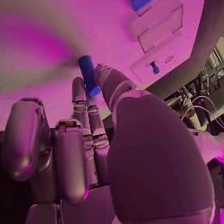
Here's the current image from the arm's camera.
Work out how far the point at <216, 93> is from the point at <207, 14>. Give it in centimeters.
Going straight from the point at <216, 93> to the point at <207, 14> covers 150.6cm.
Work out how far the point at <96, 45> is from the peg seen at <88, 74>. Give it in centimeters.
Going straight from the point at <96, 45> to the peg seen at <88, 74> covers 3.6cm.
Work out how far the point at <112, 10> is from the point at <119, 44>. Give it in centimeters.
Going straight from the point at <112, 10> to the point at <119, 44> covers 4.9cm.
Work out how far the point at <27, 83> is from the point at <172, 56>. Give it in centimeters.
Going straight from the point at <27, 83> to the point at <172, 56> covers 27.7cm.
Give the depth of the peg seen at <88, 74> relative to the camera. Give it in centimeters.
The estimated depth of the peg seen at <88, 74> from the camera is 12.4cm.
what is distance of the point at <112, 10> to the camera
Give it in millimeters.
The point at <112, 10> has a depth from the camera of 104mm.
